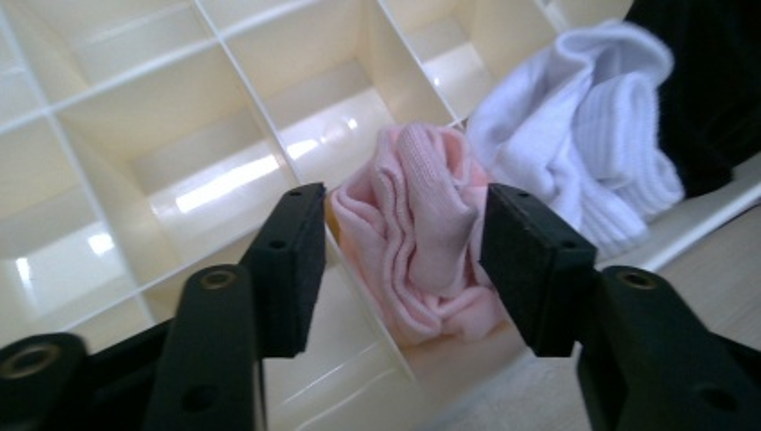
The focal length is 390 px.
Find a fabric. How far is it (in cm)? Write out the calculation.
Location: (564, 123)
Endpoints: (528, 61), (672, 204)
Size in the image = √((672 - 528)² + (204 - 61)²) = 203 px
Actual size ≈ 6.3 cm
Depth = focal length · actual size / size in the image = 390 · 6.3 / 203 = 12.1 cm
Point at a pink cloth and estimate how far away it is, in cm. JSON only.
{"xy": [408, 203], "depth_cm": 11.2}
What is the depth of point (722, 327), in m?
0.19
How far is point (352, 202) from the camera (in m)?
0.12
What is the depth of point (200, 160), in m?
0.17
